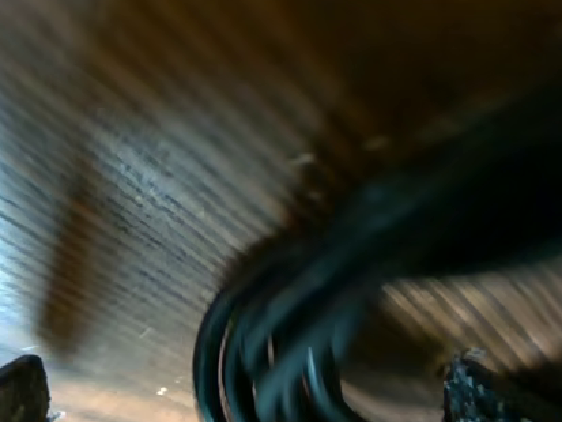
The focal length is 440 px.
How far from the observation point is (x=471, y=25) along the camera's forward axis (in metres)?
0.06

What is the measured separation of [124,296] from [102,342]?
1.7 centimetres

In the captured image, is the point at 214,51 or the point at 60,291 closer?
the point at 214,51

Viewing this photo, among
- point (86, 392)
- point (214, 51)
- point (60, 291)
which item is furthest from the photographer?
point (86, 392)

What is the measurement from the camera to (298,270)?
83 mm

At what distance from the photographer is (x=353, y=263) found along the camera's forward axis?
0.08 metres

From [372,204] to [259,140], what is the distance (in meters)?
0.02

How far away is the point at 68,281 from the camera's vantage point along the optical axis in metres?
0.08

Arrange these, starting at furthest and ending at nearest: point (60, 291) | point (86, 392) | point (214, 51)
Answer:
point (86, 392) > point (60, 291) > point (214, 51)

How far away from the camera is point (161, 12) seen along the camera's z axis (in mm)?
54

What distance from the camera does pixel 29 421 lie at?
8.4 centimetres

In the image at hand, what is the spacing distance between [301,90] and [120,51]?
24mm

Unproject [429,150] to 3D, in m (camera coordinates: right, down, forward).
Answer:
(0.022, -0.009, 0.069)

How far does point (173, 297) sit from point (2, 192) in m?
0.04

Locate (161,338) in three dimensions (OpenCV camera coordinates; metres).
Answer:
(-0.026, 0.028, 0.094)

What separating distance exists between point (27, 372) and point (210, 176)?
5.6 cm

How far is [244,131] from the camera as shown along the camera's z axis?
0.07 meters

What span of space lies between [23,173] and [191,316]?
4.3cm

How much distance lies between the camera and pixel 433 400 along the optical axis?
116 millimetres

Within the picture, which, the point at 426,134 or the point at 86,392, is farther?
the point at 86,392

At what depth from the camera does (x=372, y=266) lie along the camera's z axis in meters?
0.08

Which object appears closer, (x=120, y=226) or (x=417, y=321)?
(x=120, y=226)

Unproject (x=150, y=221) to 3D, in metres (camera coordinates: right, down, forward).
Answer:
(-0.022, 0.002, 0.074)
